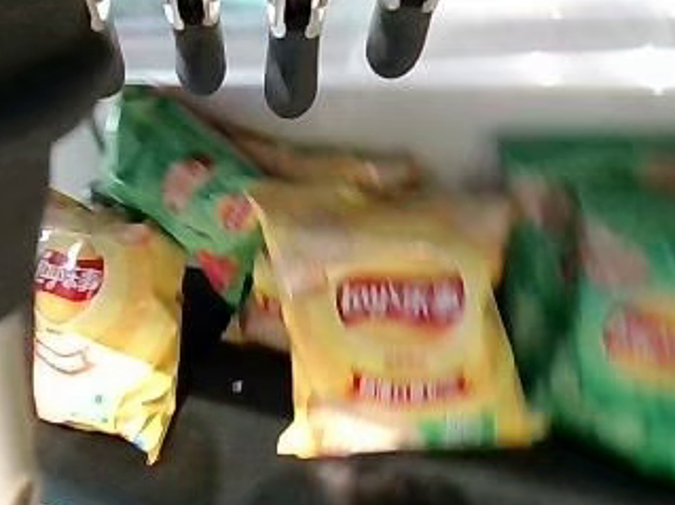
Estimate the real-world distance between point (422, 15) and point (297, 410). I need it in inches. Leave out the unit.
11.9
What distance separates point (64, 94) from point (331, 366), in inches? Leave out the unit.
14.7
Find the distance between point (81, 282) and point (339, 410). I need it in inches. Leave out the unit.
8.2
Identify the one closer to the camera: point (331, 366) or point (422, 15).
point (422, 15)
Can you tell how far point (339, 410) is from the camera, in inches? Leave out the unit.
16.6
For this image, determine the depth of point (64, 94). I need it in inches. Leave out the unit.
2.2
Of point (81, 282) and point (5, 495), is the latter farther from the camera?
no
